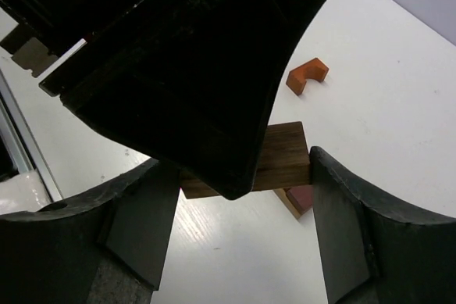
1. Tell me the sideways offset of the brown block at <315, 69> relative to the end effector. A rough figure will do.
From here, 4 in to the right.
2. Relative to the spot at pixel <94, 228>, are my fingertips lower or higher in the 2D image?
In the 2D image, the fingertips appear higher than the spot at pixel <94, 228>.
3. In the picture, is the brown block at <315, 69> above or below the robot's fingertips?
In the picture, the brown block at <315, 69> is above the robot's fingertips.
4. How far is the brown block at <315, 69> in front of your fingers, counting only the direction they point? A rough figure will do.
About 11 in, forward only.
